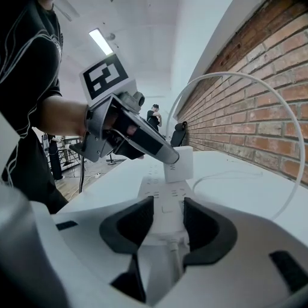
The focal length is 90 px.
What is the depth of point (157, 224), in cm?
9.2
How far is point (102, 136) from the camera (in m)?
0.107
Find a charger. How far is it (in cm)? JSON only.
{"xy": [180, 165], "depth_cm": 15.2}
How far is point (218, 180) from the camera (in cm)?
22.5
